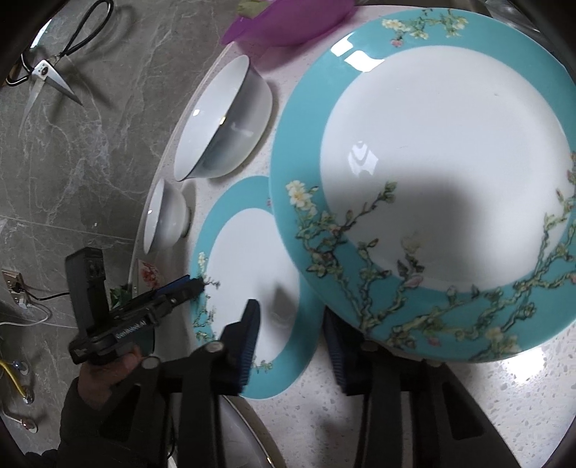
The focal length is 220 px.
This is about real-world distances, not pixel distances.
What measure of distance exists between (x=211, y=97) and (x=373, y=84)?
0.250m

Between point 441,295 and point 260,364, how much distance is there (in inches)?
6.07

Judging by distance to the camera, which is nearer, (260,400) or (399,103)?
(399,103)

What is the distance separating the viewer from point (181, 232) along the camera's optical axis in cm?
31.9

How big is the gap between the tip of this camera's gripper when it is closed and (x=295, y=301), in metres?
0.028

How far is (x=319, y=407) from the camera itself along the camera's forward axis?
0.424 ft

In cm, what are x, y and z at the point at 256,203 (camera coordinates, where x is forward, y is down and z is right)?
(20.5, -4.4, -3.0)

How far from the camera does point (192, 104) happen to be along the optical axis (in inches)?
12.31

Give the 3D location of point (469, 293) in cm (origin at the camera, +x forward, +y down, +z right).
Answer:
(7.8, 2.1, 8.8)

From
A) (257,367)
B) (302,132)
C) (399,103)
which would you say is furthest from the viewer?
(257,367)

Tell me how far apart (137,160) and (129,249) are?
9.32 inches

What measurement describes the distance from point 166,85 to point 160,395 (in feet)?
1.448

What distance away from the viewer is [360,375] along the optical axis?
68 mm

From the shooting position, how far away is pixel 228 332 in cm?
9.7

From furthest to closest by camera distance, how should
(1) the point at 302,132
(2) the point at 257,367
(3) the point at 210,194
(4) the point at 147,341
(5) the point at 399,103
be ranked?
1. (4) the point at 147,341
2. (3) the point at 210,194
3. (2) the point at 257,367
4. (1) the point at 302,132
5. (5) the point at 399,103

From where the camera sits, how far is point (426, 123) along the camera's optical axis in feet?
0.334

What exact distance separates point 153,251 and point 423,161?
13.79 inches

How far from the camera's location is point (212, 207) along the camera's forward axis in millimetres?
262

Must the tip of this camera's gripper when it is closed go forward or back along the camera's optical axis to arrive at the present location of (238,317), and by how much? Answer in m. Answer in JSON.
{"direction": "forward", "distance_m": 0.074}

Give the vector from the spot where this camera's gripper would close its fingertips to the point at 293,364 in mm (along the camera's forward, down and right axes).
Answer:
(20, 49, 3)

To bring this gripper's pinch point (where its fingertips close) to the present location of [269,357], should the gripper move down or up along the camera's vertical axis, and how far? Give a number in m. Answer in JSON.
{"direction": "down", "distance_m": 0.054}

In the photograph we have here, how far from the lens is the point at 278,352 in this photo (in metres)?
0.162

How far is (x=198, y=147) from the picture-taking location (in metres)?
0.288

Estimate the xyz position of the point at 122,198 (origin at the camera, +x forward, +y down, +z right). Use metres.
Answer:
(0.365, -0.111, -0.355)

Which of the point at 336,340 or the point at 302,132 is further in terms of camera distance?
the point at 302,132

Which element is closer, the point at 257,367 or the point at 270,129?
the point at 257,367

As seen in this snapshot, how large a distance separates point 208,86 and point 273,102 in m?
0.125
